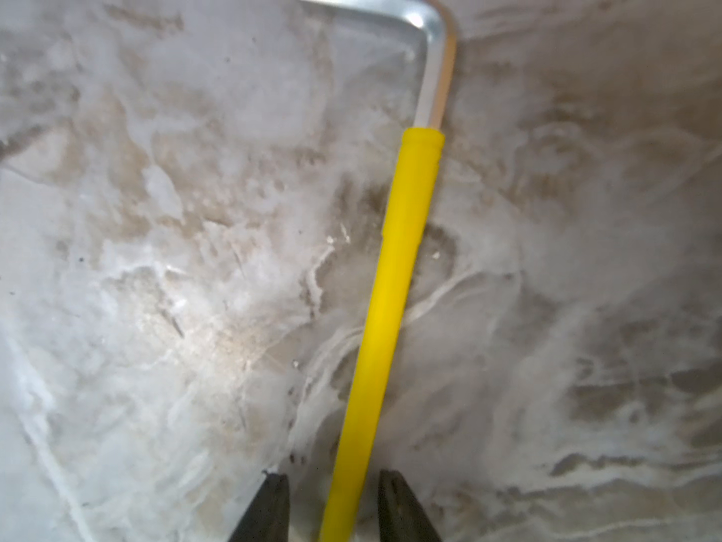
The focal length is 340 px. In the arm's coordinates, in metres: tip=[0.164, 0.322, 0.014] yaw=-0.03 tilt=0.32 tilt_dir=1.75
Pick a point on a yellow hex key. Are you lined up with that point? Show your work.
Yellow hex key: pixel (416, 167)
Going straight down, the gripper lands at: (337, 490)
Gap right in the picture ≈ 0.018 m
Gap up in the picture ≈ 0.081 m
Picture right, in the arm's axes = (cos(yaw), sin(yaw)) = (cos(-0.03), sin(-0.03)) = (1.000, -0.030)
Picture up, in the arm's axes = (-sin(yaw), cos(yaw)) = (0.030, 1.000)
Move = gap right · picture right + gap up · picture up = 0.018 · (1.000, -0.030) + 0.081 · (0.030, 1.000) = (0.020, 0.080) m
Target = tip + move = (0.164, 0.322) + (0.020, 0.080) = (0.184, 0.402) m
Length of the move = √(0.020² + 0.080²) = 0.082 m
Lined up (within 0.02 m)? 0.082 ≥ 0.02, so no
